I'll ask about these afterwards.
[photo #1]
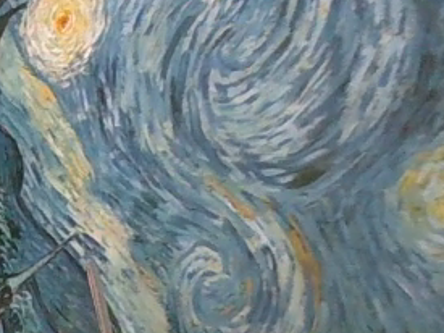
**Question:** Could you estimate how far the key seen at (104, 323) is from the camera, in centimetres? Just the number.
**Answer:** 10.5

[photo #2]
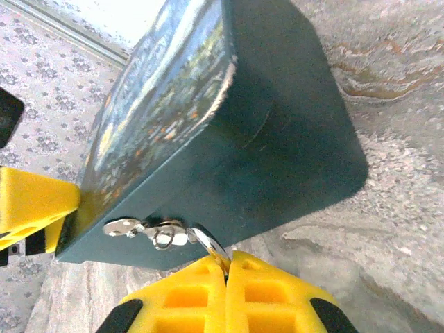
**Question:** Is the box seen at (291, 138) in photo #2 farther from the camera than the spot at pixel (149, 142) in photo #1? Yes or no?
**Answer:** No

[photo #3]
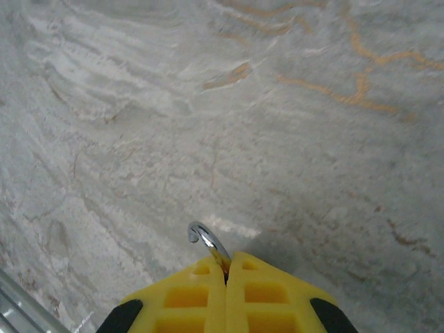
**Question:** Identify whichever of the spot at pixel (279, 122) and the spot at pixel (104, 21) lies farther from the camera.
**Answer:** spot at pixel (104, 21)

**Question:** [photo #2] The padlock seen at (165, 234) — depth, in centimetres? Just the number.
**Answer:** 12.1

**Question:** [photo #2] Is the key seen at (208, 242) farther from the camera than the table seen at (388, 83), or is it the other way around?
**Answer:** table

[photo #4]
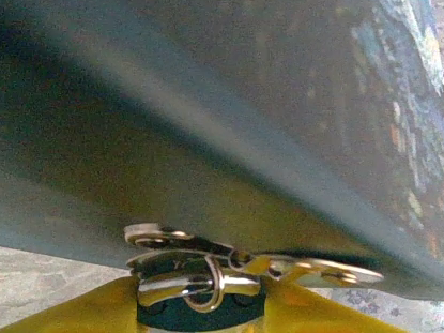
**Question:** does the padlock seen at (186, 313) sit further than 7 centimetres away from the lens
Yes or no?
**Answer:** Yes

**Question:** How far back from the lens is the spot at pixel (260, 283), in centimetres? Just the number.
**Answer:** 8.7

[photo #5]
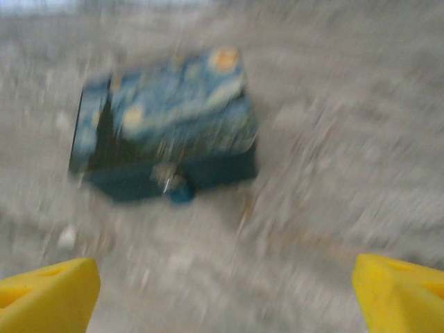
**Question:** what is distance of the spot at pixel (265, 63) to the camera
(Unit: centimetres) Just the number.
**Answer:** 37.7

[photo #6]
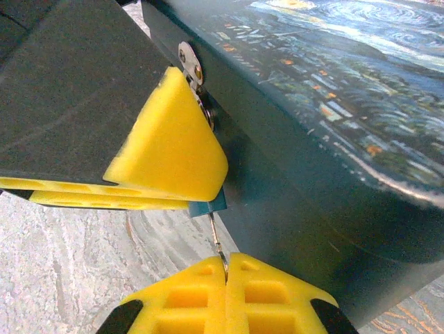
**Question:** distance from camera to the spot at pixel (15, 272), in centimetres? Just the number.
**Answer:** 19.5

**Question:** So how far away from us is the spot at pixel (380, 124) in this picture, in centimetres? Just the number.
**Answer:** 5.2

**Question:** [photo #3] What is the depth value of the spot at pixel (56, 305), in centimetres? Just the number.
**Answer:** 21.8

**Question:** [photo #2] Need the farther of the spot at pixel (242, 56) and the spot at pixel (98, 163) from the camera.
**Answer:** spot at pixel (98, 163)

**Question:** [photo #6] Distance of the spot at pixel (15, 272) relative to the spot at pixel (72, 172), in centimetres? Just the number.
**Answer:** 19.8

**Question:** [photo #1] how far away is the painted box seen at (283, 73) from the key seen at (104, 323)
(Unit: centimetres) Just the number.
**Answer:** 5.1

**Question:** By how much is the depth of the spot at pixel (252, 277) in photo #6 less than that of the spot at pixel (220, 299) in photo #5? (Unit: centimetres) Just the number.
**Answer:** 16.8

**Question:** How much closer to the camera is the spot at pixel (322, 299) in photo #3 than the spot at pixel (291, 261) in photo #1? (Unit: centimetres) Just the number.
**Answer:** 2.6

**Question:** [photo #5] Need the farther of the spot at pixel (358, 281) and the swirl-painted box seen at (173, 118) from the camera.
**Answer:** swirl-painted box seen at (173, 118)

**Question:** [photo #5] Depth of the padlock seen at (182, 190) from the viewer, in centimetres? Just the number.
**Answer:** 27.0

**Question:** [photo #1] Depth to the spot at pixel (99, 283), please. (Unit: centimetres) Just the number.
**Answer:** 10.6

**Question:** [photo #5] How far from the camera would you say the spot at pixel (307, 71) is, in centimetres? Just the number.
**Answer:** 35.7

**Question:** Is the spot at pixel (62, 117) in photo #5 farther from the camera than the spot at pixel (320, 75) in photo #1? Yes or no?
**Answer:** Yes

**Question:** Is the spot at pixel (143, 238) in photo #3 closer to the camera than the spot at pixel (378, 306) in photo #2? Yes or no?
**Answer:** No

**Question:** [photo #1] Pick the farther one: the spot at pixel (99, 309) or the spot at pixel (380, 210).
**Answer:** spot at pixel (99, 309)

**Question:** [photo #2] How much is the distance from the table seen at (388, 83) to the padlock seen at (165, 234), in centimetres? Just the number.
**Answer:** 11.6

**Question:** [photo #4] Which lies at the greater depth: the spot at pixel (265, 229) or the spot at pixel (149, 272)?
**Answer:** spot at pixel (149, 272)

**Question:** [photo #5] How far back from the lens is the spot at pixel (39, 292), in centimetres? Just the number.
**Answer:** 6.8

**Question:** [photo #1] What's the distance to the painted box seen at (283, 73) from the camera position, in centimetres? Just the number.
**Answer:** 9.1

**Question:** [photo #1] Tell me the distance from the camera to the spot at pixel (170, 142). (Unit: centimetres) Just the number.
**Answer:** 10.1

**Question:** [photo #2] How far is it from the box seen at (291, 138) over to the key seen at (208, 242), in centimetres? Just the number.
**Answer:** 4.3

